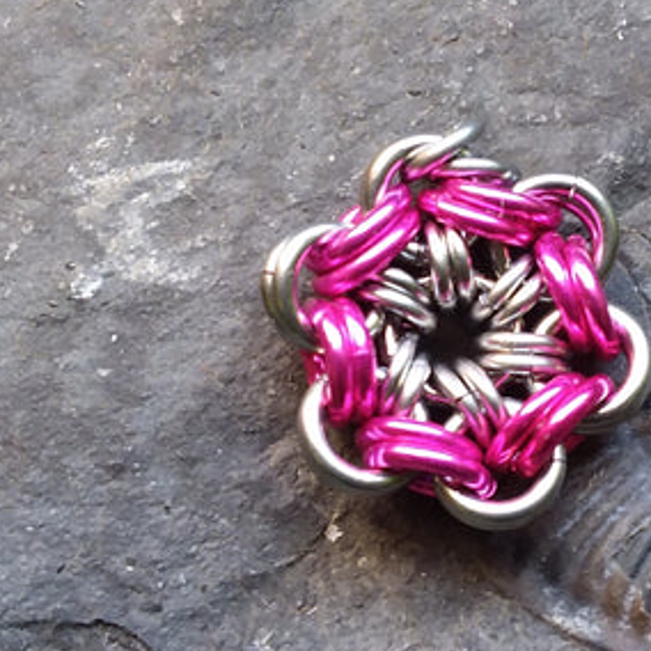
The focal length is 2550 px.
i need the depth for the metal ring seen at (510, 505)
Give it in centimetres. Answer in a sentence. Answer: From the viewpoint of this photo, the metal ring seen at (510, 505) is 15.9cm away.
Could you tell me the width of the pink and silver jewelry seen at (459, 331)? Give it in centimetres. Answer in a sentence. Answer: A gripper closing on the pink and silver jewelry seen at (459, 331) needs an opening of about 2.2cm.
Estimate the distance from the camera to the pink jump ring seen at (491, 212). Give it in centimetres. Answer in a sentence. Answer: The depth of the pink jump ring seen at (491, 212) is 16.2cm.
Tell me the distance between the pink jump ring seen at (491, 212) and the pink and silver jewelry seen at (459, 331). Give it in centimetres. Answer in a sentence. Answer: The real-world distance between the pink jump ring seen at (491, 212) and the pink and silver jewelry seen at (459, 331) is approximately 0.9cm.
Not the pixel distance, the real one: how far is the silver jump ring seen at (287, 285) from the metal ring seen at (510, 505)? Give it in centimetres. Answer in a sentence. Answer: The metal ring seen at (510, 505) lies at a distance from the silver jump ring seen at (287, 285) of about 2.0cm.
